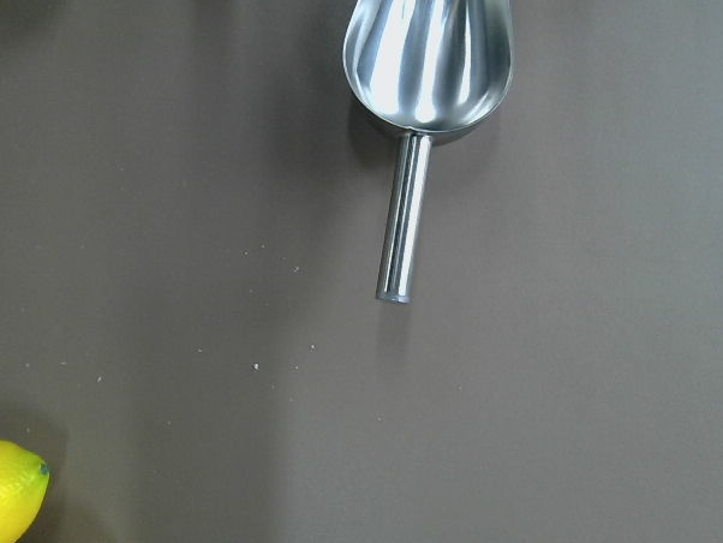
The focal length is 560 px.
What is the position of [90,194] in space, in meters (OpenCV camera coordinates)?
(-0.172, -0.049, 0.353)

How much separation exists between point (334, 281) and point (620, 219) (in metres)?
0.19

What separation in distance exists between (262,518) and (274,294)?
0.14m

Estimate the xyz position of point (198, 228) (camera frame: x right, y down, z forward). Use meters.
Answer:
(-0.103, -0.027, 0.354)

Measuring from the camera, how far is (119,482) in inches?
13.73

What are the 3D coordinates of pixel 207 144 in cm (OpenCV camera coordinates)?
(-9.9, -8.1, 35.5)

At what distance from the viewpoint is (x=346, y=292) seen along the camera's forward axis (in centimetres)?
35.4

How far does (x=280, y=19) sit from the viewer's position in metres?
0.36

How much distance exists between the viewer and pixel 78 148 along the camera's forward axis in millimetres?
354

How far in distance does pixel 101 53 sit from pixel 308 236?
177 mm

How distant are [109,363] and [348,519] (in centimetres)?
17.9

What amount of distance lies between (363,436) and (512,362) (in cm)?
10.6

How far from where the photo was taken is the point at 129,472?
0.35 m

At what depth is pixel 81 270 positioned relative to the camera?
35.2cm

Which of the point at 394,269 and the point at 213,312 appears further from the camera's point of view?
the point at 213,312

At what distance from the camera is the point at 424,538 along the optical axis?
0.35 metres

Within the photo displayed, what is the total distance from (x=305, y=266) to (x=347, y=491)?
14.4 cm

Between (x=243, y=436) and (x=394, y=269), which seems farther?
(x=243, y=436)

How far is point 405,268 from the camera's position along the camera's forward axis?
0.984 ft

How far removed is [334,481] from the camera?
35.1 centimetres
